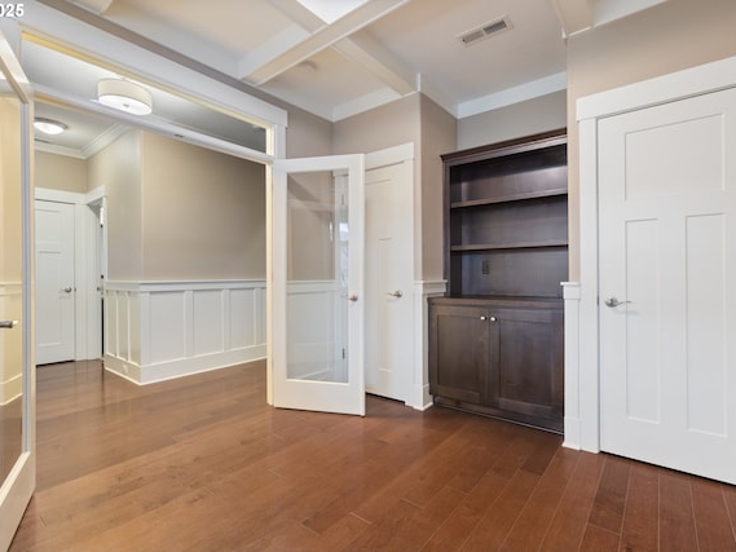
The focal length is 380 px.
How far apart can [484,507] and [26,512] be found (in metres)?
2.16

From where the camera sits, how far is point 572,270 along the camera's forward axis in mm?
2433

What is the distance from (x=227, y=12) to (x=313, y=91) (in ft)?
3.51

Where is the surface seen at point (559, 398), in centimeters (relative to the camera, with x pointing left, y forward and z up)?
(-131, 253, -84)

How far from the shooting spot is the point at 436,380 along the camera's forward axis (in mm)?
3179

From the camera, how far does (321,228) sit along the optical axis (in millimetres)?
3363

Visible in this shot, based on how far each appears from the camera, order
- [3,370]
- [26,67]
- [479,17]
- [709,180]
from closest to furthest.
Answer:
1. [3,370]
2. [709,180]
3. [479,17]
4. [26,67]

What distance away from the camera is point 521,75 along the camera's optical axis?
310 centimetres

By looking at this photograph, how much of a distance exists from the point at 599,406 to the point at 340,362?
6.20ft

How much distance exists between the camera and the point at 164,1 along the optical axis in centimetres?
230

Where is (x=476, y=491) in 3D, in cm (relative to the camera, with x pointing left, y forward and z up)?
(-56, 192, -111)

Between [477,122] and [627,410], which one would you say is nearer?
[627,410]

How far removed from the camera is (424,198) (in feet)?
10.5

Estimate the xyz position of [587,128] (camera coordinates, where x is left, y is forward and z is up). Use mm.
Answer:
(-1379, 2322, 924)

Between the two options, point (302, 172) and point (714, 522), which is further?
point (302, 172)

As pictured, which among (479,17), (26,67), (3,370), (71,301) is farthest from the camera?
(71,301)

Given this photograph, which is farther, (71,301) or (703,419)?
(71,301)

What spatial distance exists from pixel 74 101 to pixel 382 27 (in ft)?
6.20

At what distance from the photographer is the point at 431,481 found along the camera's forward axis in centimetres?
203

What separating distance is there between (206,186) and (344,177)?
2262 millimetres

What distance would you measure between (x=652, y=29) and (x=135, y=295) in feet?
16.0

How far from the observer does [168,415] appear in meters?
3.08

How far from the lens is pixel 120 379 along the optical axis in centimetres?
418
